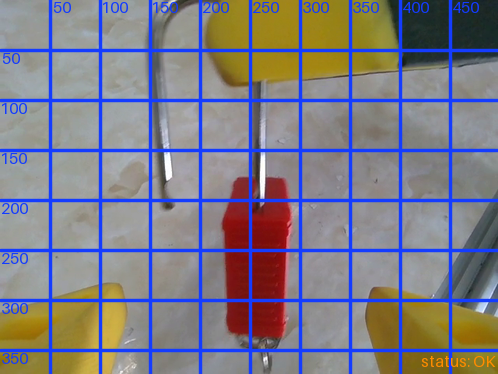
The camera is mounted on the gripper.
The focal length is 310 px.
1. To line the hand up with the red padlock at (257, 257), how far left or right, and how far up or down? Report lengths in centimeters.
0.3 cm right, 1.2 cm up
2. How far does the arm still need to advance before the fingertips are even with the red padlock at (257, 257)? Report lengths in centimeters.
0.6 cm
